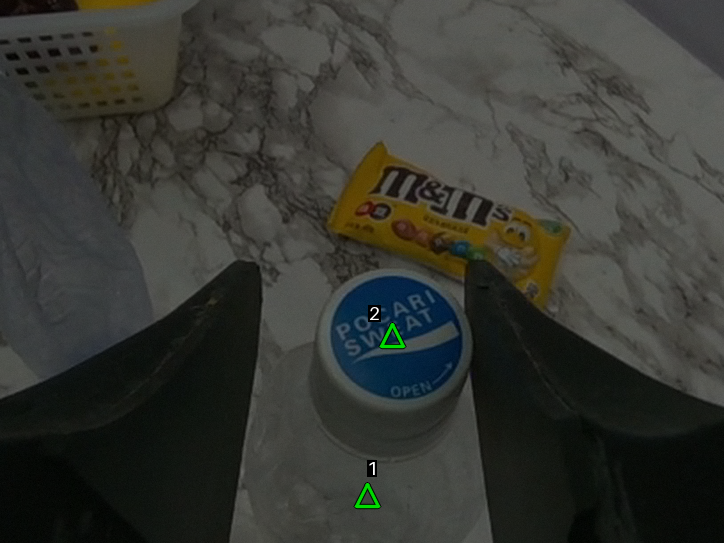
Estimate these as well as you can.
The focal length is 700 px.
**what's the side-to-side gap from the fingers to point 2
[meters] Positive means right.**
0.006

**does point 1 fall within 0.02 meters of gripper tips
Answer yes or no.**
no

